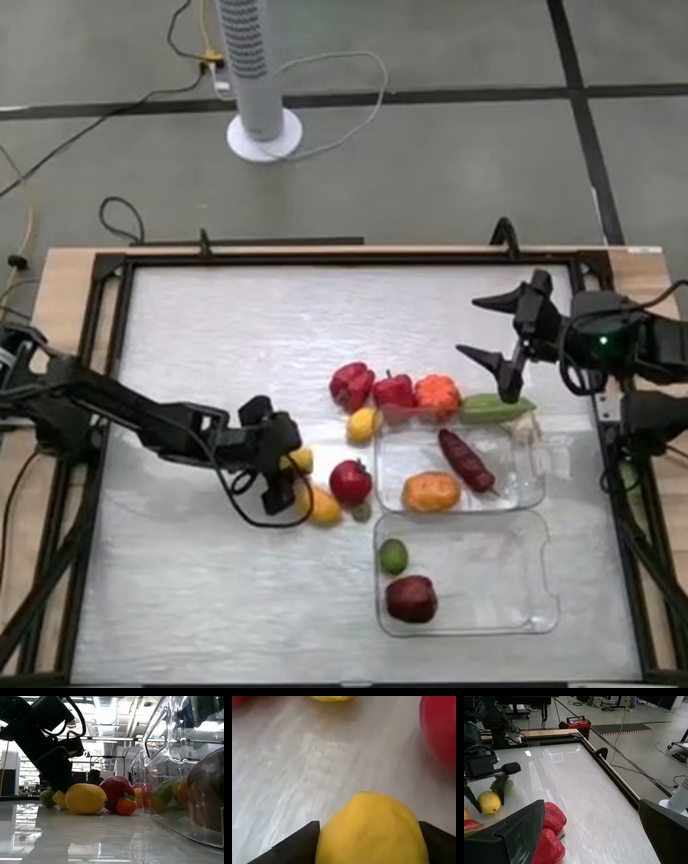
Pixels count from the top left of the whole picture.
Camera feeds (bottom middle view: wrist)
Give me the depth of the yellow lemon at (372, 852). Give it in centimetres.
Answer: 7
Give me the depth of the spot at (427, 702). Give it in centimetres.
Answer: 11
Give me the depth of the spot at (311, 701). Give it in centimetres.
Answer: 17
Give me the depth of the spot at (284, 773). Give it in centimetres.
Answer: 14
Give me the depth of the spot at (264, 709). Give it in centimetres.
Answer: 16
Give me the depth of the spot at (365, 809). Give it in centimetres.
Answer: 8
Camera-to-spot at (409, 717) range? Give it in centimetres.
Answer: 16
